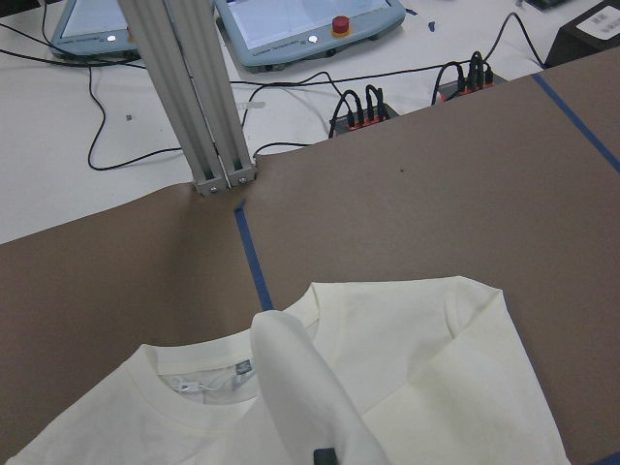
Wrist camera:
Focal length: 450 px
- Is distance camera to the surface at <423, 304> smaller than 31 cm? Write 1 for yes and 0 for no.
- 0
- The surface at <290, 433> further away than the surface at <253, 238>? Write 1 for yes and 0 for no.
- 0
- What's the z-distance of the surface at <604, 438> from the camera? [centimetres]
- 34.8 cm
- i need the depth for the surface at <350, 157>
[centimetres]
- 51.8 cm
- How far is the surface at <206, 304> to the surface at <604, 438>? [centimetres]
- 35.3 cm
